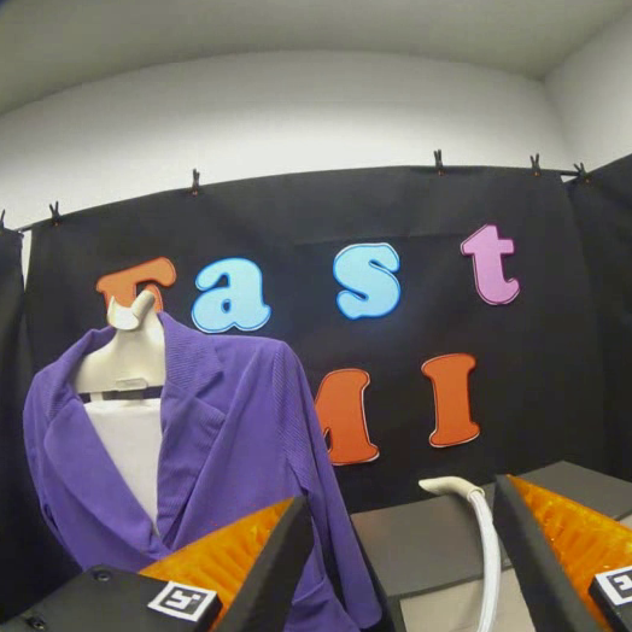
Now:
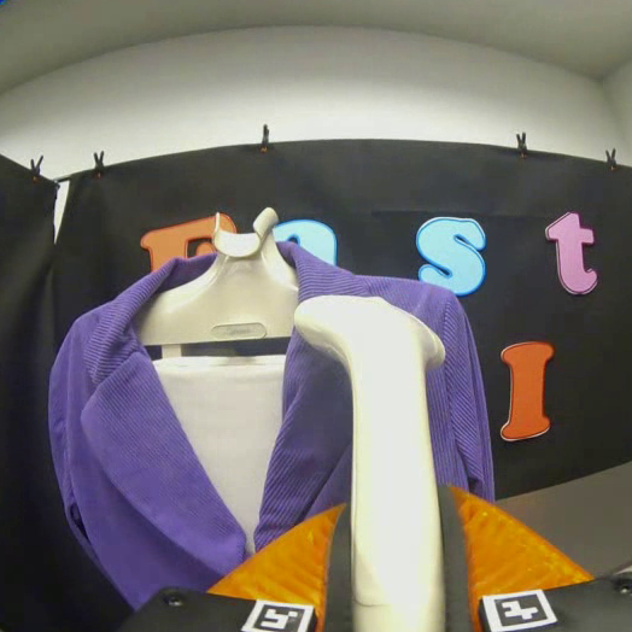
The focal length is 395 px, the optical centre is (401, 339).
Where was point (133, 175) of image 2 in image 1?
[84, 224]
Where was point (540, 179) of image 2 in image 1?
[458, 194]
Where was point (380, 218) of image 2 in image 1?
[300, 251]
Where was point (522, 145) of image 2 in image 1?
[439, 162]
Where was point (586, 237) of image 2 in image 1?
[505, 247]
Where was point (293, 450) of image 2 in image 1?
[170, 463]
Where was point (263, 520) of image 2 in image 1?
[160, 511]
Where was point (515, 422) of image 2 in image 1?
[443, 430]
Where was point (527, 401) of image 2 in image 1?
[453, 409]
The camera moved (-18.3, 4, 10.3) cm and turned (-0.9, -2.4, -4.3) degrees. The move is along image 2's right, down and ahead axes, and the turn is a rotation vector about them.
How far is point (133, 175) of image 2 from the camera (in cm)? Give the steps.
Match in image 1: (84, 224)
Lens distortion: too large to triangulate
Depth ≈ 97.0 cm
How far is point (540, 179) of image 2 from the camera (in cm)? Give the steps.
Match in image 1: (458, 194)
Lens distortion: too large to triangulate
Depth ≈ 124.0 cm
